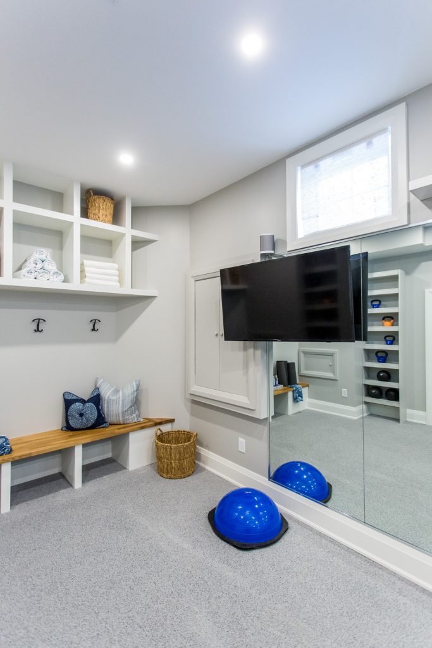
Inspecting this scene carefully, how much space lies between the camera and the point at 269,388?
261cm

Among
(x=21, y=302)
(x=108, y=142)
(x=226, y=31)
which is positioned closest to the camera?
(x=226, y=31)

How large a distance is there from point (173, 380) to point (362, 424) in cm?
192

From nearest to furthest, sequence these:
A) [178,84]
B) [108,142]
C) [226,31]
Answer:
[226,31]
[178,84]
[108,142]

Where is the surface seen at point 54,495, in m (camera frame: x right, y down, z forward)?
(-1.35, 1.43, 2.68)

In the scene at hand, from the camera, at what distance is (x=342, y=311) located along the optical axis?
1861 mm

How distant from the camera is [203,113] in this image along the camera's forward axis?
1.98m

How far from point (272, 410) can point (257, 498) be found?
666 mm

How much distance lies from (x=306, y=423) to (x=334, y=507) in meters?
0.56

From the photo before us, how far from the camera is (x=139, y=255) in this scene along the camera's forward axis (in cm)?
346

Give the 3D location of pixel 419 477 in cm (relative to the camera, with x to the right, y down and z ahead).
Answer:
(113, 85, 179)

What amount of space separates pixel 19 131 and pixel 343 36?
1.98 m

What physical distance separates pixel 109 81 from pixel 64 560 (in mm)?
2730

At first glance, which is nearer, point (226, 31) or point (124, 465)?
point (226, 31)

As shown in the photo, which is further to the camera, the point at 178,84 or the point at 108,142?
the point at 108,142

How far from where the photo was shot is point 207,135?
2.20 metres

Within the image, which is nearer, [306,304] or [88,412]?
[306,304]

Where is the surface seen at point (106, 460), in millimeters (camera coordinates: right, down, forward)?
(-1156, 1440, 3391)

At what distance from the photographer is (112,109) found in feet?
6.30

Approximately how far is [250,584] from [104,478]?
1725mm

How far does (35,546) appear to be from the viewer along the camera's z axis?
2.04 metres

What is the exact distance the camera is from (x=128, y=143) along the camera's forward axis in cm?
228

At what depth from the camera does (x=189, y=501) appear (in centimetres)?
255
